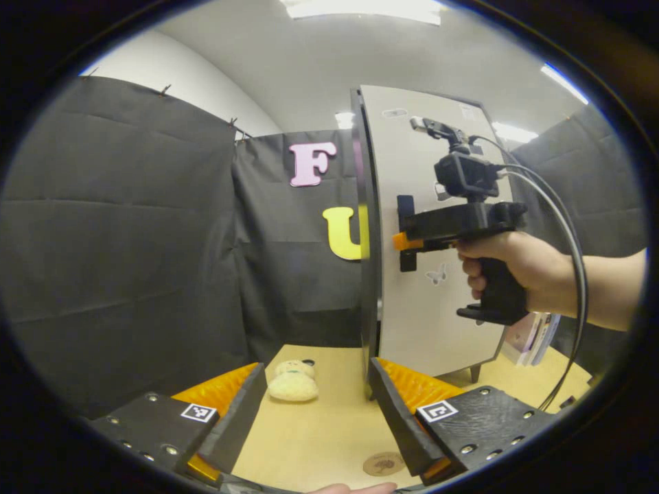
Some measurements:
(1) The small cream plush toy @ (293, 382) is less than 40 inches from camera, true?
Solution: yep
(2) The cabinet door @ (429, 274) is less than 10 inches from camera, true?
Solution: nope
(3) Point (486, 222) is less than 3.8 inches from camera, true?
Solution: nope
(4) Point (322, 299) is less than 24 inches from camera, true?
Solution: nope
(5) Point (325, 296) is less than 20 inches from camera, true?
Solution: nope
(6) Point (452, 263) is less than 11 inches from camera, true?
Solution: nope
